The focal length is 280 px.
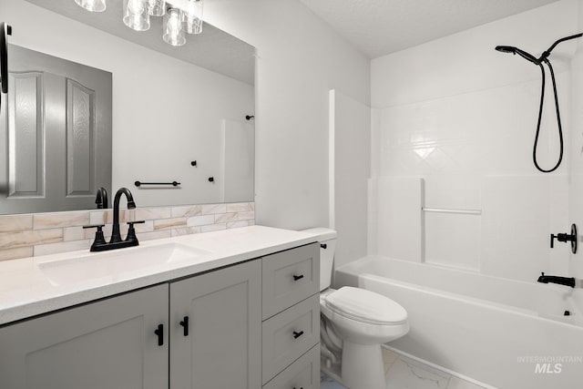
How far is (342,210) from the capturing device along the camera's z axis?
2.44 meters

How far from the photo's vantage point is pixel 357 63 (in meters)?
2.73

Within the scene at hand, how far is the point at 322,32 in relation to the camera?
2.27 m

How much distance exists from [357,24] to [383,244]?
202 centimetres

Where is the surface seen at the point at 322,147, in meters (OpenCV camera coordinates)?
(0.26, -0.39, 2.27)

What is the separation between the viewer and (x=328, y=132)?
7.64 feet

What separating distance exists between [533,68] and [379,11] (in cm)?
124

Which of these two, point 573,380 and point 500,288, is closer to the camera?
point 573,380

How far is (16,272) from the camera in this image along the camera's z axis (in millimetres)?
780

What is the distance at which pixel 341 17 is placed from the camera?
7.29ft

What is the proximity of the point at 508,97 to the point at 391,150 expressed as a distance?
1.00m

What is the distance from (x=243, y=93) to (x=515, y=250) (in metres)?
2.31

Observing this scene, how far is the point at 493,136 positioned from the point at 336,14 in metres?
1.60

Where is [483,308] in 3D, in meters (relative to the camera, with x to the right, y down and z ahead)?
(1.15, 0.69, 1.67)

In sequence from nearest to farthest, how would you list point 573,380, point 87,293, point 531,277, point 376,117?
point 87,293 → point 573,380 → point 531,277 → point 376,117

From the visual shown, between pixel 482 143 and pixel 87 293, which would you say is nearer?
pixel 87 293

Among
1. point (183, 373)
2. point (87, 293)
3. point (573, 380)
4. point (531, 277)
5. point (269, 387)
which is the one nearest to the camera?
point (87, 293)

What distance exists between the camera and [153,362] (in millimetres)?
760

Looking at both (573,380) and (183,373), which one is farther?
(573,380)

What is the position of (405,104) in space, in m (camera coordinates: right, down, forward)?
(1.12, -0.88, 2.72)

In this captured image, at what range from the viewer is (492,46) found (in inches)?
89.6

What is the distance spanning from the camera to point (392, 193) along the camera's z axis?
2.77 metres

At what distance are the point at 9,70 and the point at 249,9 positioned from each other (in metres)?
1.24
